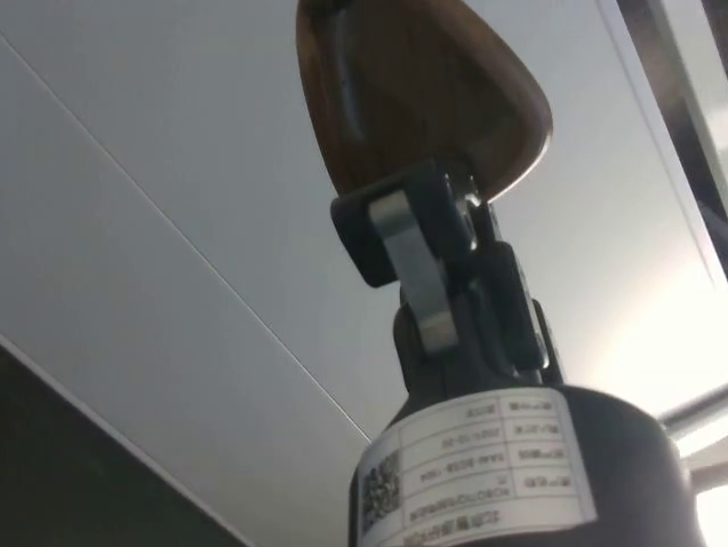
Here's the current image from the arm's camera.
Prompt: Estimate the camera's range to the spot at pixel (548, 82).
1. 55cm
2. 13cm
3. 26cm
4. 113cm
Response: 4.

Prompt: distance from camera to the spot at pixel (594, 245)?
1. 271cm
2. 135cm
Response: 2.

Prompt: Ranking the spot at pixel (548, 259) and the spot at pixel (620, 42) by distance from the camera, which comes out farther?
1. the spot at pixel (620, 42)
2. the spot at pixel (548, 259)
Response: 2.

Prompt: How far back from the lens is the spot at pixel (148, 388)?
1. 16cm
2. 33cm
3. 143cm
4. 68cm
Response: 3.

